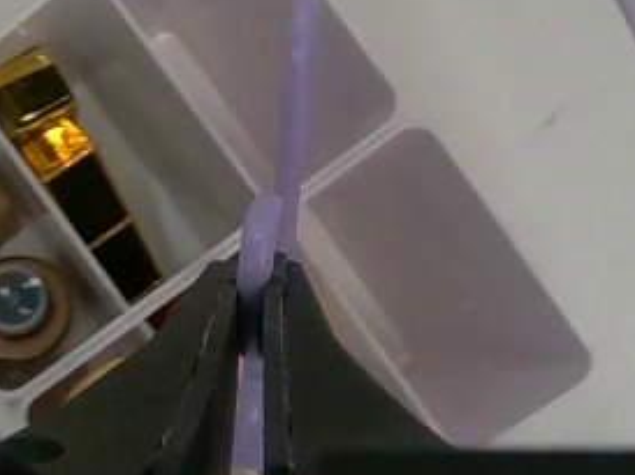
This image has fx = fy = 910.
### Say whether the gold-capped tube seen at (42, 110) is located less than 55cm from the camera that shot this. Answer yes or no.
Yes

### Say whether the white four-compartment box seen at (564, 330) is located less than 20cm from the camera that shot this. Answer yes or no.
No

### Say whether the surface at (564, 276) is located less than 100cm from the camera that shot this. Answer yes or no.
Yes

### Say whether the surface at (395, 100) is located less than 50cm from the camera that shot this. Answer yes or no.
Yes

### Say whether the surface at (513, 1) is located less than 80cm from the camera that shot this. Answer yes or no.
Yes

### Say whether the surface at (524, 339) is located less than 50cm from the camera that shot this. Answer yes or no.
Yes

